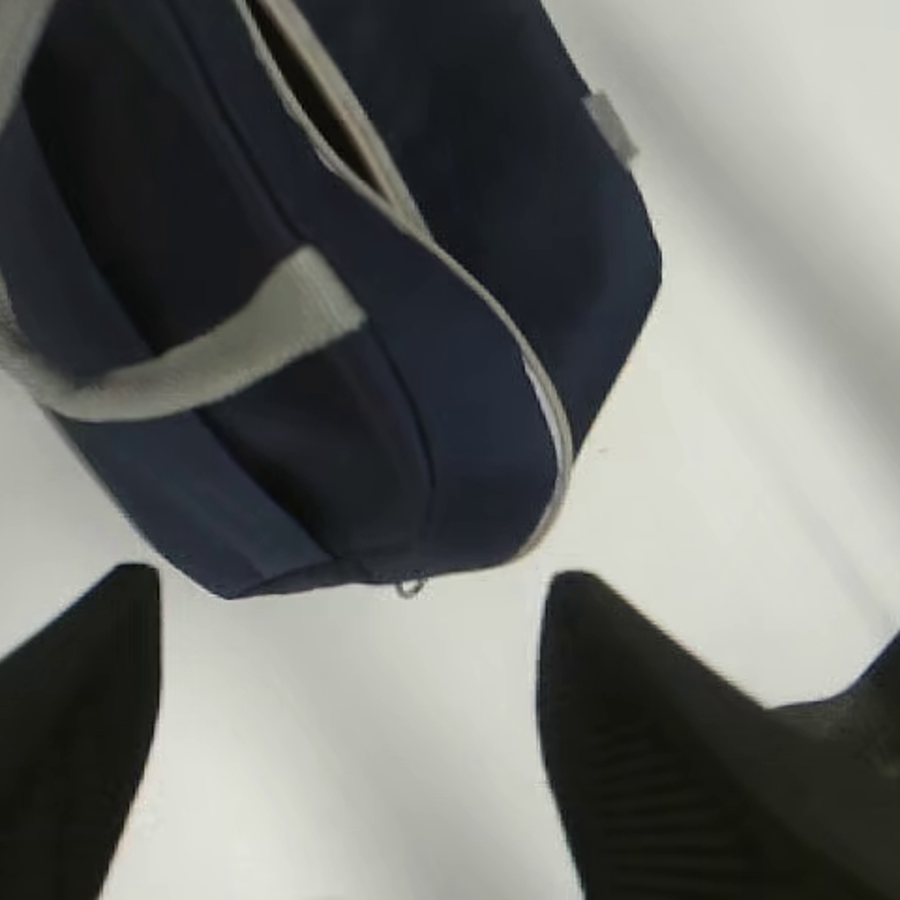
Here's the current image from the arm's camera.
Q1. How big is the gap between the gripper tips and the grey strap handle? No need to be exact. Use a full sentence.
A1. The gap between the jaw tips and the grey strap handle is about 4 in.

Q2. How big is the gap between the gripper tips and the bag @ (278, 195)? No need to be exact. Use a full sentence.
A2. The gap between the jaw tips and the bag @ (278, 195) is about 5 in.

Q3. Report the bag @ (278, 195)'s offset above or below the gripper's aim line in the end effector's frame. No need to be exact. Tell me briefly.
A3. Go 2 in up.

